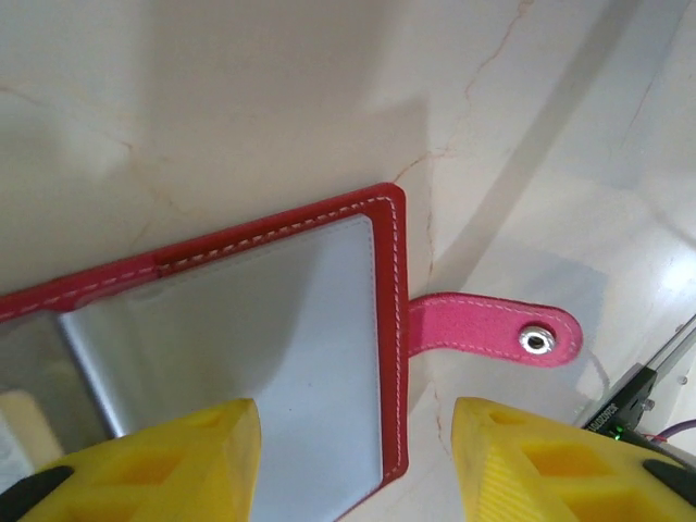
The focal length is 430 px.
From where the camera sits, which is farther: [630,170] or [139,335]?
[630,170]

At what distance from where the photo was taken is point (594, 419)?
32.8cm

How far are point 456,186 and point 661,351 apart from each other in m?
0.40

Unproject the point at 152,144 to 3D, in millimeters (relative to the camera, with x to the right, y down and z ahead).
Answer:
(-32, -19, 70)

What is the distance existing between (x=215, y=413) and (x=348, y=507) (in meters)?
0.08

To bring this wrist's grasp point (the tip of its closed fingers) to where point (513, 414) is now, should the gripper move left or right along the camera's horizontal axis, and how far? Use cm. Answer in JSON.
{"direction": "right", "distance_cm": 3.0}

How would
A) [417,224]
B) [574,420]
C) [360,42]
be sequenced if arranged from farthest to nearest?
[574,420] > [417,224] > [360,42]

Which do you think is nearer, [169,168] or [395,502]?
[169,168]

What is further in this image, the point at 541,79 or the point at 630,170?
the point at 630,170

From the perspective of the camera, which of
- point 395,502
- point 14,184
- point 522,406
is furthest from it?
point 522,406

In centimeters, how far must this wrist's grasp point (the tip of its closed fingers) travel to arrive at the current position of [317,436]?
2.7

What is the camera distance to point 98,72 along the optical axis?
6.2 centimetres

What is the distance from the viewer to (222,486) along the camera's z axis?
70 millimetres

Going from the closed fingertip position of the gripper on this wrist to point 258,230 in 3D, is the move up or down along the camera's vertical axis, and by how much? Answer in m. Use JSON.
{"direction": "up", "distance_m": 0.041}

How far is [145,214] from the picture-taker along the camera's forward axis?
0.07m

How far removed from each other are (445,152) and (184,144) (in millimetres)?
69

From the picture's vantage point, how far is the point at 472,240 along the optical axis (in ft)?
0.45

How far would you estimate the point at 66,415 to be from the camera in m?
0.07

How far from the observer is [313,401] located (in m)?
0.11

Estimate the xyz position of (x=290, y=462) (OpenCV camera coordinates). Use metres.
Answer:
(-0.015, 0.053, 0.112)

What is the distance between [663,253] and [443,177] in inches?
9.95

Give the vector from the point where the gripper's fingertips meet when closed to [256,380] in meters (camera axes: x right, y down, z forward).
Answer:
(-0.022, -0.008, 0.002)

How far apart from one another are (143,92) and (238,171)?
0.068 ft

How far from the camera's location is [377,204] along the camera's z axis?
0.10 metres

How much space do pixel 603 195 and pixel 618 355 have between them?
0.17 m

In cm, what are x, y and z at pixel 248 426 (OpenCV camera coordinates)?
(-2.0, 3.4, 8.6)

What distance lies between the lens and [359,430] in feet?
0.41
